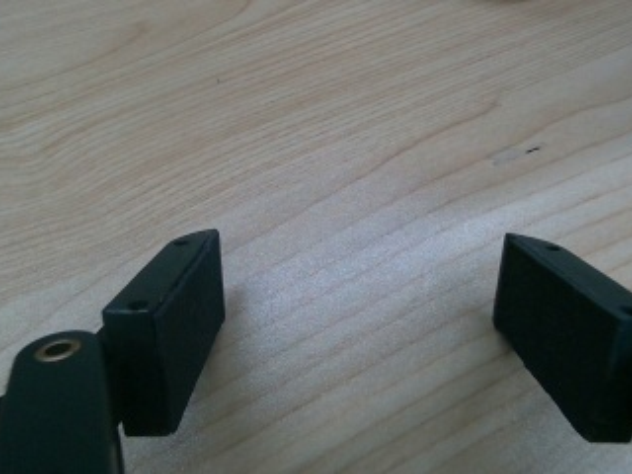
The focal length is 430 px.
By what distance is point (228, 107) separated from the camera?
14.1cm

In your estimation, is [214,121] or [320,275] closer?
[320,275]

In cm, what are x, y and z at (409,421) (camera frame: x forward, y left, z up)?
(9.5, -2.1, -4.1)

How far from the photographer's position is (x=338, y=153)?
132mm

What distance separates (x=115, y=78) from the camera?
5.81 inches

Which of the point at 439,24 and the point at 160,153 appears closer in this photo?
the point at 160,153

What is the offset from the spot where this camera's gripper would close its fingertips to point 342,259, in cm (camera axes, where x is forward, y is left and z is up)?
(0.1, 0.3, 0.2)

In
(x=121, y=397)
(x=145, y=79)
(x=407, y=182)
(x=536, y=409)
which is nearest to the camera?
(x=121, y=397)

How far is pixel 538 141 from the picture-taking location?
0.441ft

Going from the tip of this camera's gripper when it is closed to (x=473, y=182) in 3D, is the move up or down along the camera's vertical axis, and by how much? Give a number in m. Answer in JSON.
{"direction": "up", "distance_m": 0.024}

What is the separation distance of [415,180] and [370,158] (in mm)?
15

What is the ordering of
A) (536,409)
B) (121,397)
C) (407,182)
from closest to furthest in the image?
(121,397) → (536,409) → (407,182)

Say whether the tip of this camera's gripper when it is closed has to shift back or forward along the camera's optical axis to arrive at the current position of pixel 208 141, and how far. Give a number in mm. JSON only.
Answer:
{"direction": "forward", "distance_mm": 21}

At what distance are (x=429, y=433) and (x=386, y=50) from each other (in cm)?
12.7

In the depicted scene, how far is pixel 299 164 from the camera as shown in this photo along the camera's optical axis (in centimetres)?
13.0

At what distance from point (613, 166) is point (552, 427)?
0.271ft

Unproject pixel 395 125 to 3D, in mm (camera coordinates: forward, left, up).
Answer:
(137, -26, 36)

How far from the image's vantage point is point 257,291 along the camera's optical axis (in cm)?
11.0

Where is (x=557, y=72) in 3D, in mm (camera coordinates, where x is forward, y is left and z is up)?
(150, -85, 58)

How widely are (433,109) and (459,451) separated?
101 millimetres

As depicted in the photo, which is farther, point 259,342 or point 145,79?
point 145,79

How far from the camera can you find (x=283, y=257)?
0.115 metres

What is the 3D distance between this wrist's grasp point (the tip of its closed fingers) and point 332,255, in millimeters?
6

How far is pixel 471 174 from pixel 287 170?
5.5cm

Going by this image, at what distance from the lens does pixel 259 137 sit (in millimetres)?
135

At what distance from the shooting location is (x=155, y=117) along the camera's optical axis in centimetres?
13.9

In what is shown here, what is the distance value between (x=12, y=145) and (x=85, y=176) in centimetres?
2.9
